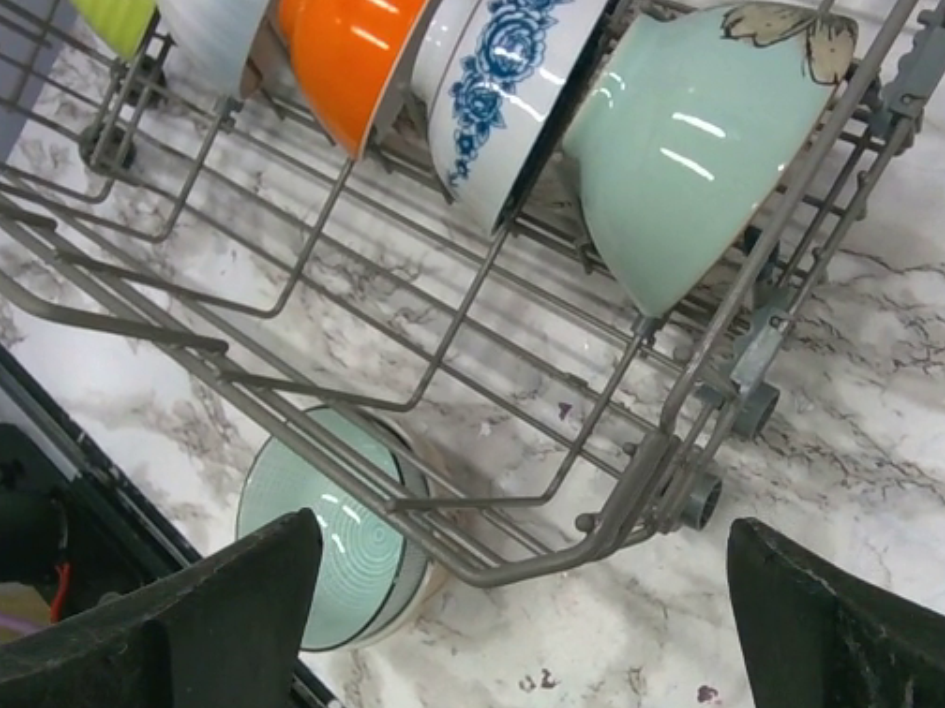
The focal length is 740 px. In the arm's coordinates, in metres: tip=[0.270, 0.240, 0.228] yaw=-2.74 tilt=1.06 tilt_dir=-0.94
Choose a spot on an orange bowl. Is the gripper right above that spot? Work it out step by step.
Orange bowl: pixel (347, 32)
Where the gripper would land: (605, 537)
Gap right in the picture ≈ -0.113 m
Gap up in the picture ≈ 0.207 m
Picture right, in the arm's axes = (cos(yaw), sin(yaw)) = (cos(-2.74), sin(-2.74)) = (-0.920, -0.391)
Picture up, in the arm's axes = (-sin(yaw), cos(yaw)) = (0.391, -0.920)
Move = gap right * picture right + gap up * picture up = -0.113 * (-0.920, -0.391) + 0.207 * (0.391, -0.920) = (0.185, -0.146) m
New position = tip + move = (0.270, 0.240) + (0.185, -0.146) = (0.455, 0.094) m
Distance to move = sqrt(0.185^2 + (-0.146)^2) = 0.236 m
Lined up (within 0.02 m)? 0.236 >= 0.02, so no
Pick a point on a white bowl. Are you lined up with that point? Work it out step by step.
White bowl: pixel (507, 59)
Where the gripper would land: (605, 537)
Gap right in the picture ≈ -0.037 m
Gap up in the picture ≈ 0.167 m
Picture right, in the arm's axes = (cos(yaw), sin(yaw)) = (cos(-2.74), sin(-2.74)) = (-0.920, -0.391)
Picture up, in the arm's axes = (-sin(yaw), cos(yaw)) = (0.391, -0.920)
Move = gap right * picture right + gap up * picture up = -0.037 * (-0.920, -0.391) + 0.167 * (0.391, -0.920) = (0.099, -0.139) m
New position = tip + move = (0.270, 0.240) + (0.099, -0.139) = (0.369, 0.101) m
Distance to move = sqrt(0.099^2 + (-0.139)^2) = 0.171 m
Lined up (within 0.02 m)? 0.171 >= 0.02, so no
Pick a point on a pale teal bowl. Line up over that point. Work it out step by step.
Pale teal bowl: pixel (694, 120)
Where the gripper would land: (605, 537)
Gap right in the picture ≈ 0.027 m
Gap up in the picture ≈ 0.127 m
Picture right, in the arm's axes = (cos(yaw), sin(yaw)) = (cos(-2.74), sin(-2.74)) = (-0.920, -0.391)
Picture up, in the arm's axes = (-sin(yaw), cos(yaw)) = (0.391, -0.920)
Move = gap right * picture right + gap up * picture up = 0.027 * (-0.920, -0.391) + 0.127 * (0.391, -0.920) = (0.025, -0.127) m
New position = tip + move = (0.270, 0.240) + (0.025, -0.127) = (0.295, 0.113) m
Distance to move = sqrt(0.025^2 + (-0.127)^2) = 0.129 m
Already lined up (within 0.02 m)? 0.129 >= 0.02, so no
